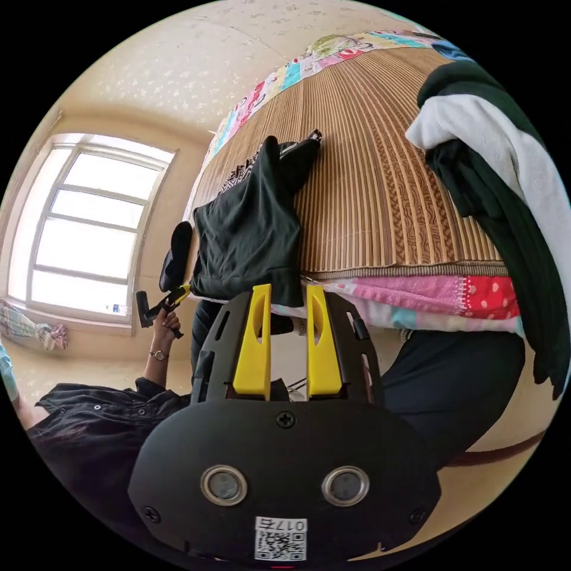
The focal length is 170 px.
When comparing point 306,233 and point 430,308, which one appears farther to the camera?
point 306,233

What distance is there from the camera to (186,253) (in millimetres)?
748

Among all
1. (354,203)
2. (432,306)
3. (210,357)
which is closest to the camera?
(210,357)

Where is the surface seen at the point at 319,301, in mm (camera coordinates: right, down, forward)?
(20, 6, 100)

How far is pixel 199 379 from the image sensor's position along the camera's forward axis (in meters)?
0.060

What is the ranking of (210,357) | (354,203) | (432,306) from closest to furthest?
1. (210,357)
2. (432,306)
3. (354,203)

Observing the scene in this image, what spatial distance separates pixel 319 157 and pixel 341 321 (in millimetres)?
299

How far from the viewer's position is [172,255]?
27.18 inches

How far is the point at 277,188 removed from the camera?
0.246 m

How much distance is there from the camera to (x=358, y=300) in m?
0.190

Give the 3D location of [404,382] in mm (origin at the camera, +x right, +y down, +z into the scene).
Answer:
(154, 118, 167)

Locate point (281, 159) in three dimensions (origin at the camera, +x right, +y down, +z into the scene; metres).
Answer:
(-0.010, -0.236, 0.245)

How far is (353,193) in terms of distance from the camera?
18.9 centimetres

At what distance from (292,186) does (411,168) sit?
19.2 cm

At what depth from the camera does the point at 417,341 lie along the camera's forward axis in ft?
0.682

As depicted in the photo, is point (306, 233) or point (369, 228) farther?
point (306, 233)

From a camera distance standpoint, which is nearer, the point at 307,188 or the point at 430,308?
the point at 430,308

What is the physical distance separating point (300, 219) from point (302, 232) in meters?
0.025

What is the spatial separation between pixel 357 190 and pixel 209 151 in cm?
152.2

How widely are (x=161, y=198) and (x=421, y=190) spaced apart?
76.31 inches

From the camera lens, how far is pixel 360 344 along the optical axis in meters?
0.075

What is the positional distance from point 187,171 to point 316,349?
2.080 metres

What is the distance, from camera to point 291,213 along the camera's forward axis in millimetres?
246
